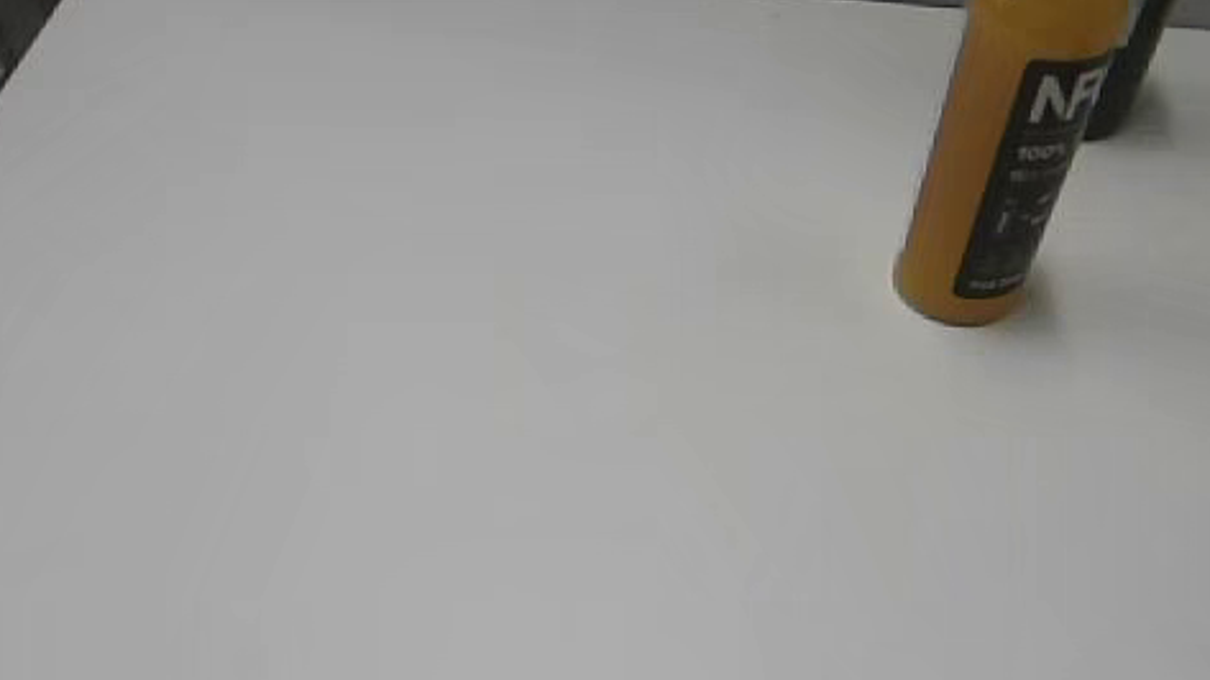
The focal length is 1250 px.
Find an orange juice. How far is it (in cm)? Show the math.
Pixel: (1047, 3)
Edge pixels: (946, 103), (1073, 150)
Span in the image = √((1073 - 946)² + (150 - 103)²) = 135 px
True span ≈ 4.5 cm
Distance = focal length · true span / span in the image = 1250 · 4.5 / 135 = 41.7 cm
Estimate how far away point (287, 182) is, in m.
0.530
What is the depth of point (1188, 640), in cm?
39.2
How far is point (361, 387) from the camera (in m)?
0.454
